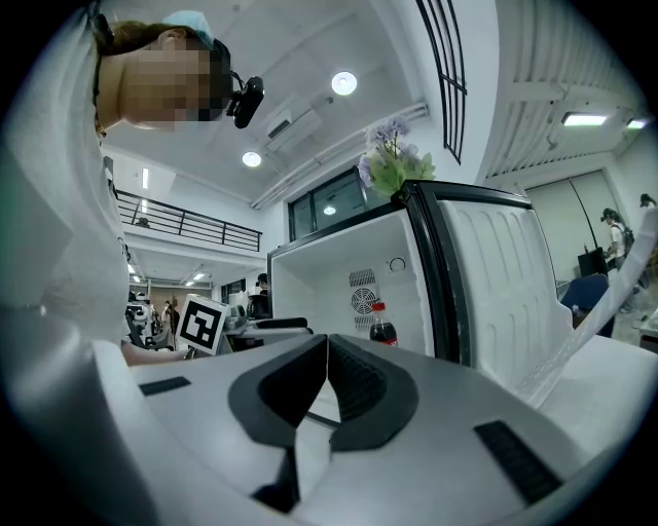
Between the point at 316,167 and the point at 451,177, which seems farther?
the point at 316,167

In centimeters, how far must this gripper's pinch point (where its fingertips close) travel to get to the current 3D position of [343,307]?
42.9

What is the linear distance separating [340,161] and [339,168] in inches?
8.39

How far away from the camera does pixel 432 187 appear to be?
0.195 meters

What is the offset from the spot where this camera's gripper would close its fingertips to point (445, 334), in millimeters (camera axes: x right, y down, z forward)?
(151, 42, 49)

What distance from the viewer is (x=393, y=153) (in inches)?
8.87

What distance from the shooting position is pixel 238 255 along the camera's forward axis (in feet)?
14.519

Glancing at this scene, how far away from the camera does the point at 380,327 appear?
322 mm

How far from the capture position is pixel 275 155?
4.120m

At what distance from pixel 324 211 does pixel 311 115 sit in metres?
2.593

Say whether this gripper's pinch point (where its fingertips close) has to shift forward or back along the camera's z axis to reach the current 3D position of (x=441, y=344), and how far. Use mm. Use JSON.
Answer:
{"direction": "forward", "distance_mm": 55}

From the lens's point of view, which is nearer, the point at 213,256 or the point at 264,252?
the point at 213,256

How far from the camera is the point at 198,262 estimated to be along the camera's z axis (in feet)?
12.786

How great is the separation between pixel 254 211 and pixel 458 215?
6.304 meters

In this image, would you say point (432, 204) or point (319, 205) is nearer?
point (432, 204)

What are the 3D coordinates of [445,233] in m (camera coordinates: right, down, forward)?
(0.153, -0.032, 0.176)

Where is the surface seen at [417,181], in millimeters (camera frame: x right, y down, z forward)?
(133, -117, 203)

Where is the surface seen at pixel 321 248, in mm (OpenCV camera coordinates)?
(-21, -25, 375)

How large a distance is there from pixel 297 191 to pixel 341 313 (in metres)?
5.011

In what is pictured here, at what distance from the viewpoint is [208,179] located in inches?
159.66

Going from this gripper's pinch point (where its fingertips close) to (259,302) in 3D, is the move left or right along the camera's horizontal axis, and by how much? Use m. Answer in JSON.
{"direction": "left", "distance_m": 0.499}

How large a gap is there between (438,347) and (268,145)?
4.989 meters

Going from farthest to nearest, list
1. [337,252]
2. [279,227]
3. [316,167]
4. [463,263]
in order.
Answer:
[279,227], [316,167], [337,252], [463,263]

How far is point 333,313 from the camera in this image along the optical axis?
53.3 cm

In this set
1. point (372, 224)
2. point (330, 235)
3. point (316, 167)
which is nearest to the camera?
point (372, 224)

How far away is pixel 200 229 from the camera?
3.680m

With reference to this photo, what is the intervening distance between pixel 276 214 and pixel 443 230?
18.319 feet
